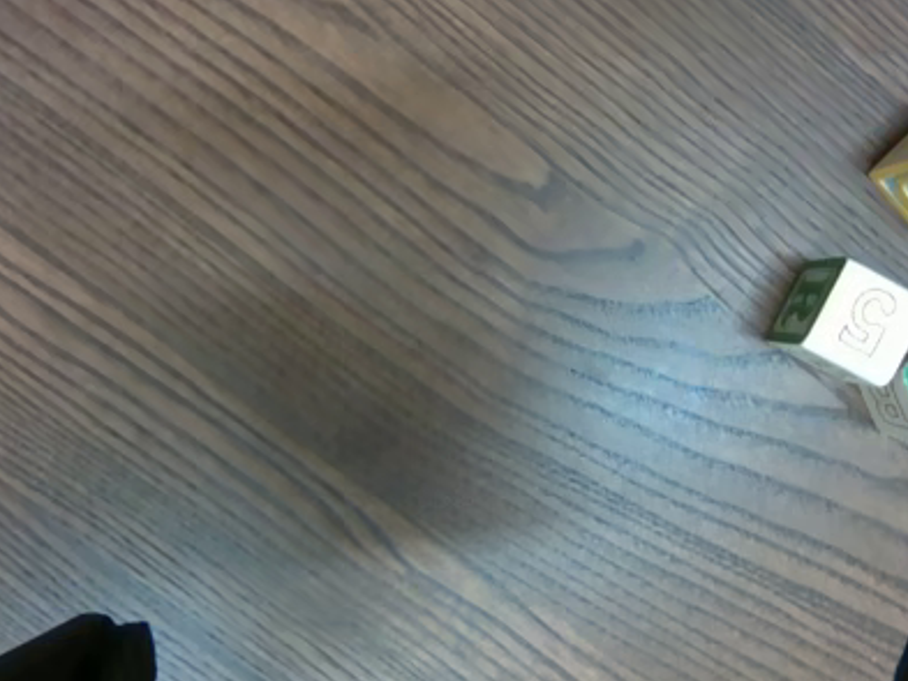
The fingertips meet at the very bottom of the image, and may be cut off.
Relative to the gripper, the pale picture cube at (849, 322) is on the right.
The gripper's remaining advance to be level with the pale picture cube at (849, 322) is 14 cm.
